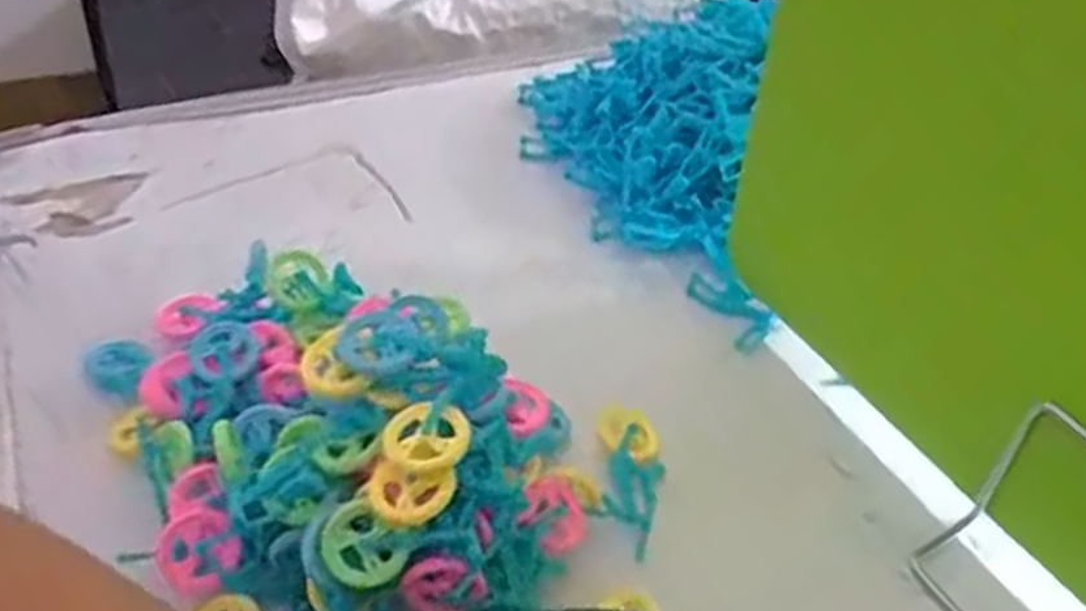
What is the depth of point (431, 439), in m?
0.36
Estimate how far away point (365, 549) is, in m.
0.36
